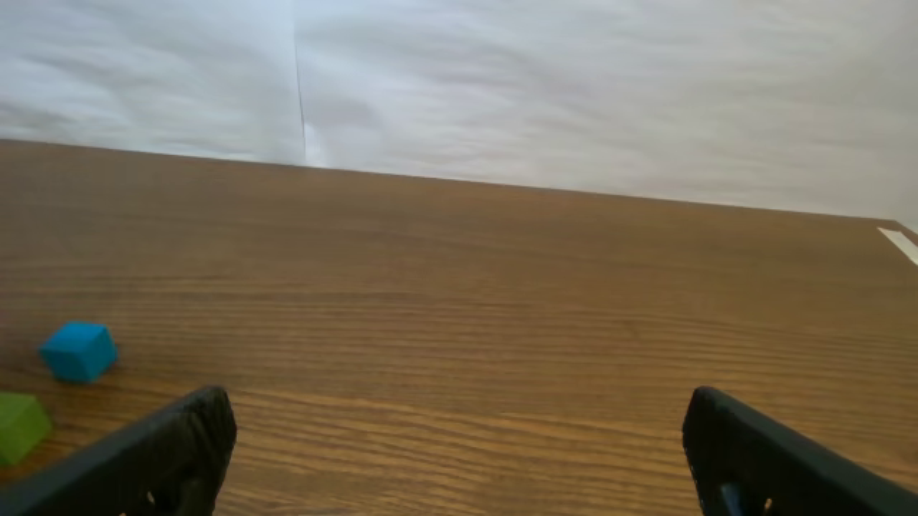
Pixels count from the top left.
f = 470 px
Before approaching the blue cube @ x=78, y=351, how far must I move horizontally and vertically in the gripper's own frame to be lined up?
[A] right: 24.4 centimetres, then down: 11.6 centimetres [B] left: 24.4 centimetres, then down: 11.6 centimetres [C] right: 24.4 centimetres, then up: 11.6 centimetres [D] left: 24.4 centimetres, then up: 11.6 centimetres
B
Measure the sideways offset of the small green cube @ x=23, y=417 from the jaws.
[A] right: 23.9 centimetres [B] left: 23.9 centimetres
B
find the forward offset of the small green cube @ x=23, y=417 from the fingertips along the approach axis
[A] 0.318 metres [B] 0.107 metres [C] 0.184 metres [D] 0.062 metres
B
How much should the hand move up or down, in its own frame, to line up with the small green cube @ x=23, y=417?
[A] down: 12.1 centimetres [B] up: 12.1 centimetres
A
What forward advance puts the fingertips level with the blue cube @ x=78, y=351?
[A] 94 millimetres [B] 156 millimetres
B
